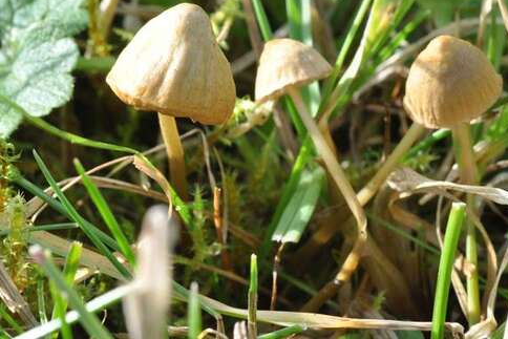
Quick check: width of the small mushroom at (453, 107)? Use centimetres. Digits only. 1.3
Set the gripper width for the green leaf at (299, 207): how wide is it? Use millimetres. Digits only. 4
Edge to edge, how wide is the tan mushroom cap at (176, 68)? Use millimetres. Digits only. 17
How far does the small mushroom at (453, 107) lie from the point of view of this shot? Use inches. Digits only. 7.1
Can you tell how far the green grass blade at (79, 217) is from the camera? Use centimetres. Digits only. 17.4
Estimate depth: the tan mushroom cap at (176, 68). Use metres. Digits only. 0.175
